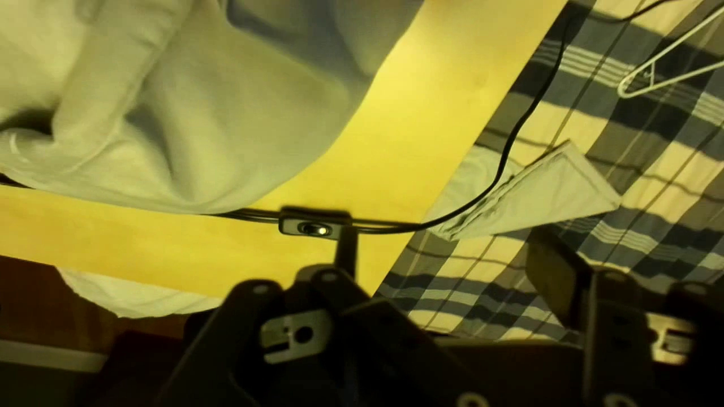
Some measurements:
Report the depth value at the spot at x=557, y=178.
roughly 87.3 cm
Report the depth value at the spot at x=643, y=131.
roughly 82.2 cm
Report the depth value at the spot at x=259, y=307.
roughly 10.6 cm
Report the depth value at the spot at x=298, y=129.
roughly 23.0 cm
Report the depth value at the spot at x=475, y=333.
roughly 124.9 cm
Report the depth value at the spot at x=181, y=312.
roughly 98.5 cm
